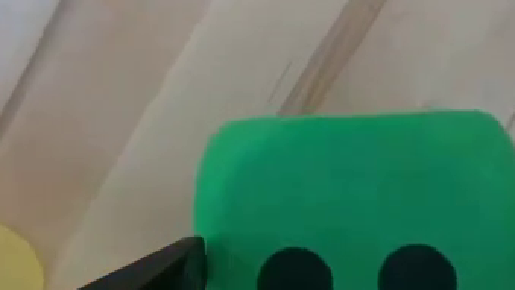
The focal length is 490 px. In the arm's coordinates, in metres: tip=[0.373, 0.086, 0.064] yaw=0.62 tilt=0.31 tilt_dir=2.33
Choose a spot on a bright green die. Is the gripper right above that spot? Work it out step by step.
Bright green die: pixel (366, 230)
Spot straight below the gripper: (377, 254)
Gap right in the picture ≈ -0.003 m
Gap up in the picture ≈ 0.006 m
Picture right, in the arm's axes = (cos(yaw), sin(yaw)) = (cos(0.62), sin(0.62)) = (0.814, 0.581)
Picture up, in the arm's axes = (-sin(yaw), cos(yaw)) = (-0.581, 0.814)
Move = gap right × picture right + gap up × picture up = -0.003 × (0.814, 0.581) + 0.006 × (-0.581, 0.814) = (-0.006, 0.003) m
Target = tip + move = (0.373, 0.086) + (-0.006, 0.003) = (0.367, 0.089) m
Distance to move = √((-0.006)² + 0.003²) = 0.007 m
Lined up (within 0.02 m)? 0.007 < 0.02, so yes
